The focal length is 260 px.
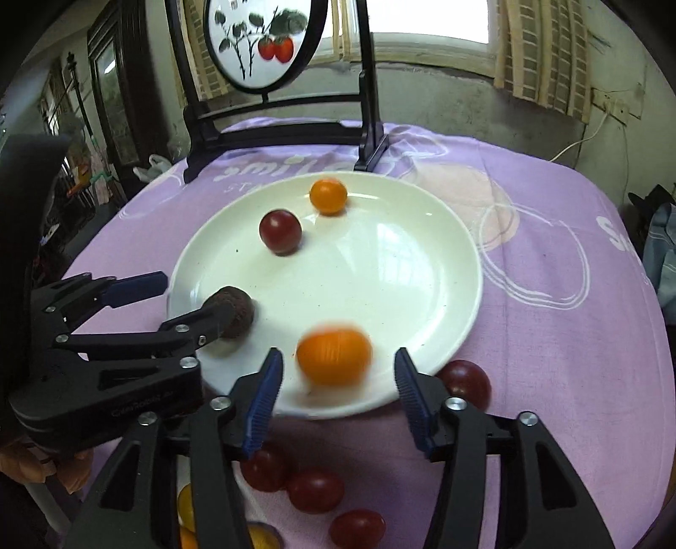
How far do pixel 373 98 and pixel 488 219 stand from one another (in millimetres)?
217

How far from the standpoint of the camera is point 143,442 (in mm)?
49

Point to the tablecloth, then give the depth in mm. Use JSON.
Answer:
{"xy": [549, 338], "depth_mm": 153}

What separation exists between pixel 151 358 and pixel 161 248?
263 millimetres

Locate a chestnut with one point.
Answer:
(237,311)

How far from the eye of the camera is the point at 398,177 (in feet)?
1.031

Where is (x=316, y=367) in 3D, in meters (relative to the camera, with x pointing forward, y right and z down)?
(0.136, -0.013, 0.043)

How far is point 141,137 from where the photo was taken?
37.42 inches

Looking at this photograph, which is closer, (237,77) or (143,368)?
(143,368)

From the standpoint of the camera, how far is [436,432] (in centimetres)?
6.7

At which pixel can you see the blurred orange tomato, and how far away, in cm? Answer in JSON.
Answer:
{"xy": [334, 357], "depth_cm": 13.4}

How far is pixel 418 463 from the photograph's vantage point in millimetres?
126

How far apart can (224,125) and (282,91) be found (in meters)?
0.382

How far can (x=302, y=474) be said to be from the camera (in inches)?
4.38

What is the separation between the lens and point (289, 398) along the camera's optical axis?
146 mm

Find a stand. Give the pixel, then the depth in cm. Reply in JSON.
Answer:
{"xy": [279, 135], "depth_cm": 37.2}

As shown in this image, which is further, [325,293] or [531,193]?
[531,193]

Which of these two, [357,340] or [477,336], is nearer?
[357,340]

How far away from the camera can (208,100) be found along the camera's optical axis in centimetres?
92.3

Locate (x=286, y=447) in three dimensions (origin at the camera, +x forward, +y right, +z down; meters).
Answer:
(0.140, -0.034, 0.101)

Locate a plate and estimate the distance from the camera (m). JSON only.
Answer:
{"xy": [423, 220], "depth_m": 0.231}

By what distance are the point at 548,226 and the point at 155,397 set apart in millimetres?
360
